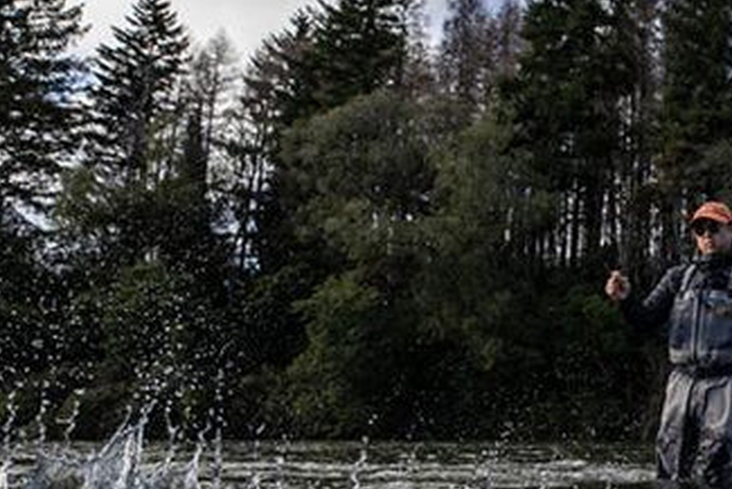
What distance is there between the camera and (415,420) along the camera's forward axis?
3282 cm

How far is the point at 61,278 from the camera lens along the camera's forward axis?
129 feet

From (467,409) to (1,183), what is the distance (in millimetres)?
24017

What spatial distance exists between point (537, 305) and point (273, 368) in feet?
32.6

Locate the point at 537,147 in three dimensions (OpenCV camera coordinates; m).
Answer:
(6.40, -3.60, 37.20)

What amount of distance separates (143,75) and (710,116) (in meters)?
30.7

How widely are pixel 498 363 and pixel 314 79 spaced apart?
18032 mm

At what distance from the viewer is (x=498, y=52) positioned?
58.9m

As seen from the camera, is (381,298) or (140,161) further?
(140,161)

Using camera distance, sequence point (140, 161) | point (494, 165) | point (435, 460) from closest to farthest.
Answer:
1. point (435, 460)
2. point (494, 165)
3. point (140, 161)

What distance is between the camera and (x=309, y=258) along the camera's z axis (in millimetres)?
39988

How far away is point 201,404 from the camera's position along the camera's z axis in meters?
34.0

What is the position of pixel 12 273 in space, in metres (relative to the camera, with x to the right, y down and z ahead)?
(-13.85, 1.16, 38.54)

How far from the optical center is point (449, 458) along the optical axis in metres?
17.6

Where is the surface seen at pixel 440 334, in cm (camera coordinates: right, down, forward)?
(247, 300, 3265)

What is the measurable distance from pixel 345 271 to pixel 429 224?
18.1ft

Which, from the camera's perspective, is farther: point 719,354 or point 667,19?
point 667,19

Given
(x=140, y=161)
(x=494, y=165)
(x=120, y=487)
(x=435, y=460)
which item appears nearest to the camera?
(x=120, y=487)

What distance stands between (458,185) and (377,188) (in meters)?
3.30

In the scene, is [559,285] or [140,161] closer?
[559,285]

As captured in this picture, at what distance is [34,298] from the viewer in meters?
38.6

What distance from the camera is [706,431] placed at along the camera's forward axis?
7.59m

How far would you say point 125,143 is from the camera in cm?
5008
